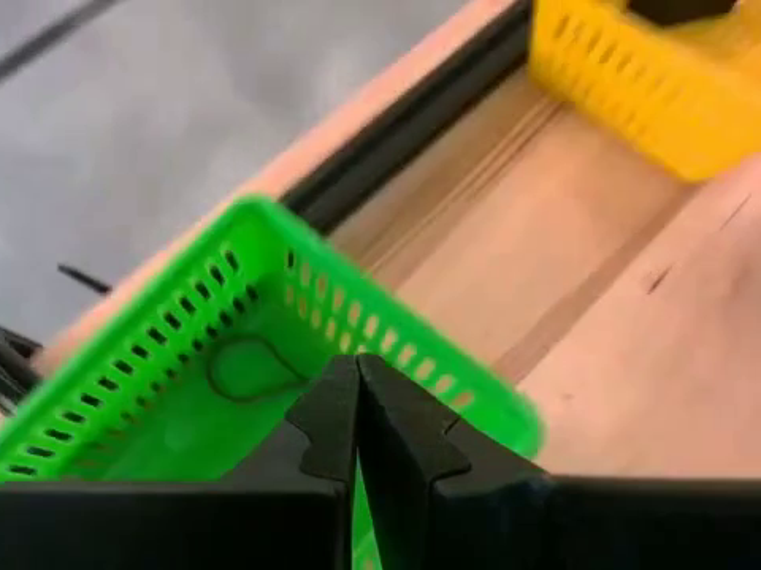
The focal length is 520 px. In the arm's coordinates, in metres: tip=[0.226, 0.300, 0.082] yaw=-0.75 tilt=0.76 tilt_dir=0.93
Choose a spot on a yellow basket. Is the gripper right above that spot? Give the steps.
Yellow basket: at (701, 86)
Where the gripper would land: (366, 433)
Offset right in the image ≈ 0.119 m
Offset up in the image ≈ 0.105 m
Image right, in the arm's axes = (cos(yaw), sin(yaw)) = (cos(-0.75), sin(-0.75)) = (0.732, -0.682)
Image up, in the arm's axes = (-sin(yaw), cos(yaw)) = (0.682, 0.732)
Move = offset right × image right + offset up × image up = 0.119 × (0.732, -0.682) + 0.105 × (0.682, 0.732) = (0.159, -0.004) m
Goal = tip + move = (0.226, 0.300) + (0.159, -0.004) = (0.385, 0.296) m
Length of the move = √(0.159² + (-0.004)²) = 0.159 m
Lined up (within 0.02 m)? 0.159 ≥ 0.02, so no
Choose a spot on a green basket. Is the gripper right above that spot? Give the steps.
Green basket: at (170, 396)
Where the gripper would land: (366, 433)
Offset right in the image ≈ -0.074 m
Offset up in the image ≈ 0.013 m
Image right, in the arm's axes = (cos(yaw), sin(yaw)) = (cos(-0.75), sin(-0.75)) = (0.732, -0.682)
Image up, in the arm's axes = (-sin(yaw), cos(yaw)) = (0.682, 0.732)
Move = offset right × image right + offset up × image up = -0.074 × (0.732, -0.682) + 0.013 × (0.682, 0.732) = (-0.045, 0.060) m
Goal = tip + move = (0.226, 0.300) + (-0.045, 0.060) = (0.181, 0.360) m
Length of the move = √((-0.045)² + 0.060²) = 0.075 m
Lined up (within 0.02 m)? 0.075 ≥ 0.02, so no
